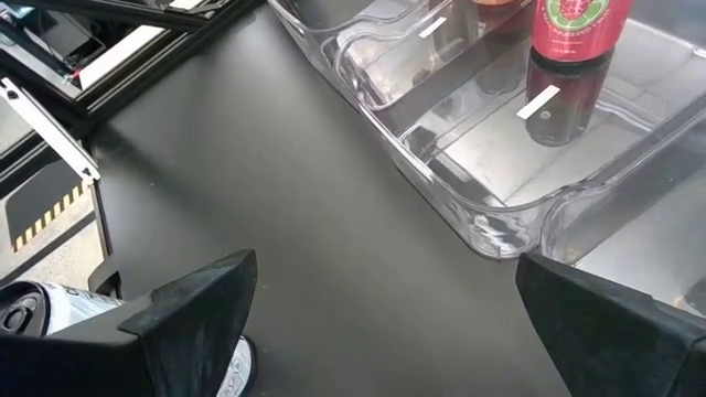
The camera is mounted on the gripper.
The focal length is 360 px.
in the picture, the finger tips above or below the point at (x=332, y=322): Above.
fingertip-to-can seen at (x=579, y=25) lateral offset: 15.4cm to the right.
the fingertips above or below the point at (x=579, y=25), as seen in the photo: Below.
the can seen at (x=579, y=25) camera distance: 26.0cm.
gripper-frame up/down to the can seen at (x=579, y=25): 8.4cm up.
